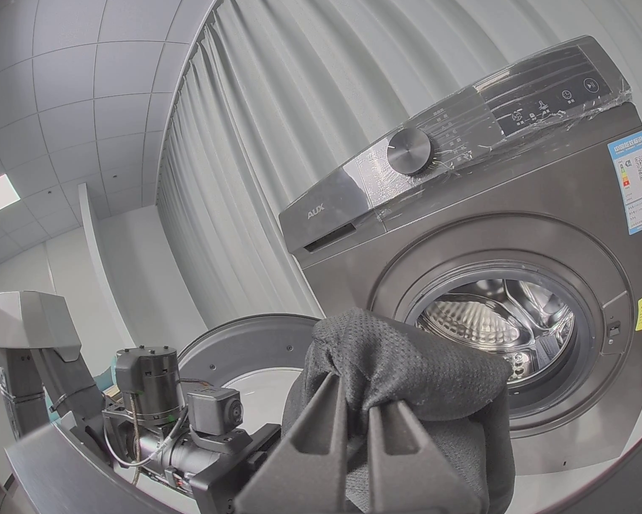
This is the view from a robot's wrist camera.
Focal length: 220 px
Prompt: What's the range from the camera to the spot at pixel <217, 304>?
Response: Roughly 101.3 in from the viewpoint.

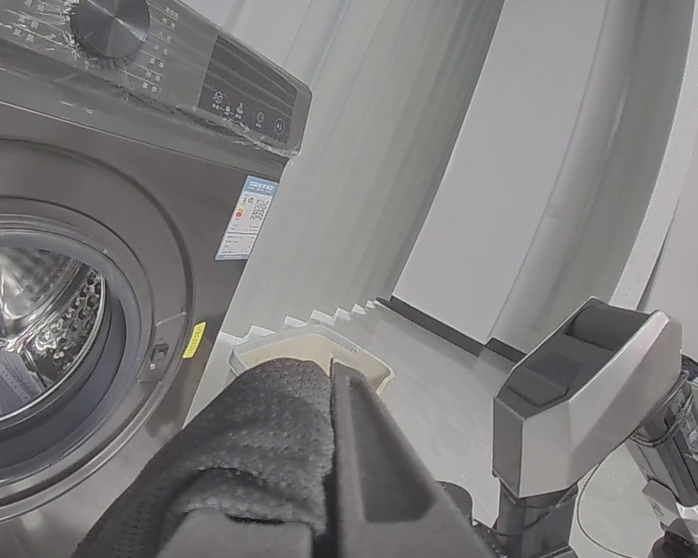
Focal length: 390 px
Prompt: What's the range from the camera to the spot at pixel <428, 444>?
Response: Roughly 56.2 in from the viewpoint.

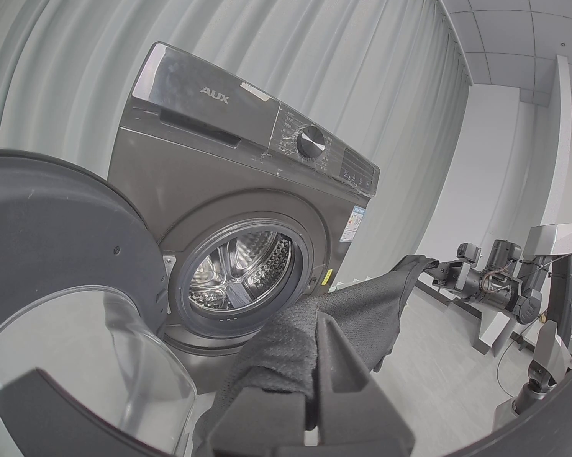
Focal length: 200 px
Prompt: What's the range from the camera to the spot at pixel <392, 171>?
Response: Roughly 53.7 in from the viewpoint.

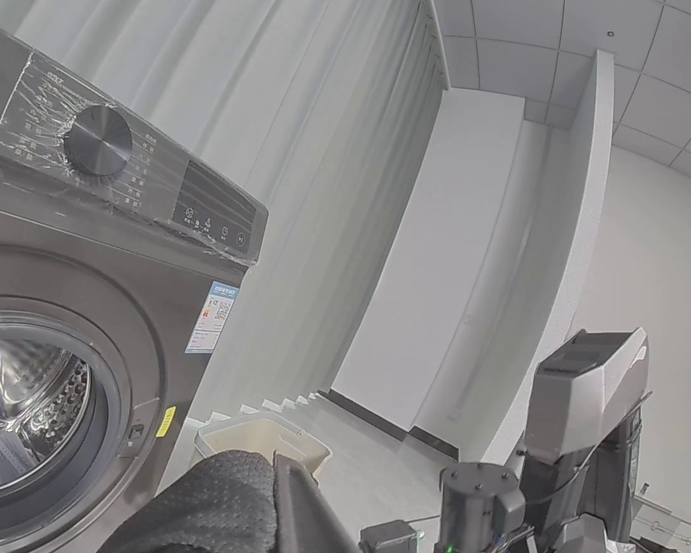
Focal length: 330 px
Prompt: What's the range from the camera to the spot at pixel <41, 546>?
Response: Roughly 9.5 in from the viewpoint.

